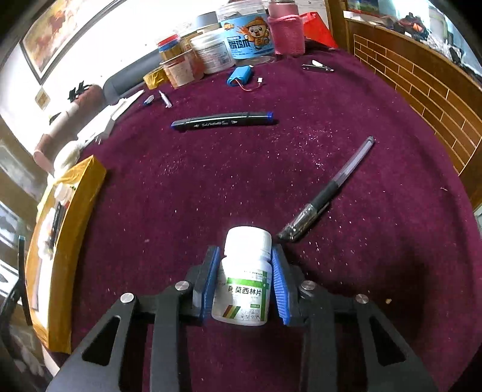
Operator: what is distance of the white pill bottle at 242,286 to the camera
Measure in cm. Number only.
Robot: 9.3
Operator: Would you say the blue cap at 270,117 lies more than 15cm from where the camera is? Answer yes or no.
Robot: Yes
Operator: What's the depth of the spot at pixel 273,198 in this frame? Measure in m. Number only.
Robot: 0.154
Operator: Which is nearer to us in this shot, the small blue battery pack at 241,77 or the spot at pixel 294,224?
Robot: spot at pixel 294,224
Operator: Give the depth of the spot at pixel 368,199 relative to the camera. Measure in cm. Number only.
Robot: 12.9
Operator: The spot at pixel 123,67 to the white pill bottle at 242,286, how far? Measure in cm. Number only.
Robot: 201.7
